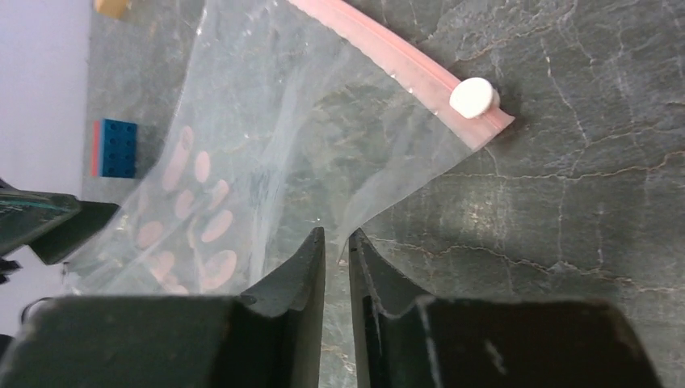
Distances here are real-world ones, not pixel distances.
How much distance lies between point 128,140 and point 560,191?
41.9 cm

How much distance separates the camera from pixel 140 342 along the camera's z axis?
0.031 metres

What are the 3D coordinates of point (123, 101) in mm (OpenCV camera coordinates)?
(-267, -116, 427)

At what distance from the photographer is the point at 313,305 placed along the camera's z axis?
0.321 feet

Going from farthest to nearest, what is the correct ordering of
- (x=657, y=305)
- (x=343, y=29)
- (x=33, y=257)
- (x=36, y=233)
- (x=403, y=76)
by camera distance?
(x=33, y=257) → (x=36, y=233) → (x=343, y=29) → (x=403, y=76) → (x=657, y=305)

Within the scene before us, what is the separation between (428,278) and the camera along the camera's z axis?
0.152 m

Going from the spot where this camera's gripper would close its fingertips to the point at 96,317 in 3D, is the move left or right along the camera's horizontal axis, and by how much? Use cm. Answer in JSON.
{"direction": "left", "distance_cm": 2.2}

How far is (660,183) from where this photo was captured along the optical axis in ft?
0.341

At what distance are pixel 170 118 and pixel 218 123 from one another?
9.2cm

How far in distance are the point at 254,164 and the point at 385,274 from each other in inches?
6.61

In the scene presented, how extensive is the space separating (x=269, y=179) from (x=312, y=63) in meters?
0.077

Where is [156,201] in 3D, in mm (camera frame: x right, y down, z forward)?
(-183, 6, 344)

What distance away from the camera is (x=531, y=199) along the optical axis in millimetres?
127

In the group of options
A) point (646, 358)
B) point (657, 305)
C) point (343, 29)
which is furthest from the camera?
point (343, 29)

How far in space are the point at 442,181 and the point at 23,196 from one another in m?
0.267

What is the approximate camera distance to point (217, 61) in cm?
27.8

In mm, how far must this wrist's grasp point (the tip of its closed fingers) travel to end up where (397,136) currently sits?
55

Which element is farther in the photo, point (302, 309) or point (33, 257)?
point (33, 257)

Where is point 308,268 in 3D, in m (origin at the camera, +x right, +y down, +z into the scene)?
(-0.009, 0.020, 0.097)

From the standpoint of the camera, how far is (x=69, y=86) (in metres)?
0.594

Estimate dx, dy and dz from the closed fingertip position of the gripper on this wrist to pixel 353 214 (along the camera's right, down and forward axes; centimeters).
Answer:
(0.8, -0.7, 3.2)

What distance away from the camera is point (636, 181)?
0.107 m

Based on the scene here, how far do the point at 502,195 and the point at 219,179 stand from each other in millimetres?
208

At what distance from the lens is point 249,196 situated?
0.242 m

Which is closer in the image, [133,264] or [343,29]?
[343,29]

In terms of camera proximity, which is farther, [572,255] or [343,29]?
[343,29]

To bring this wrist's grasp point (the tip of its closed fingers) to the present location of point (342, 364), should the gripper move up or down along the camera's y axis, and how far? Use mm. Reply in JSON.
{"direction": "down", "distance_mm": 72}
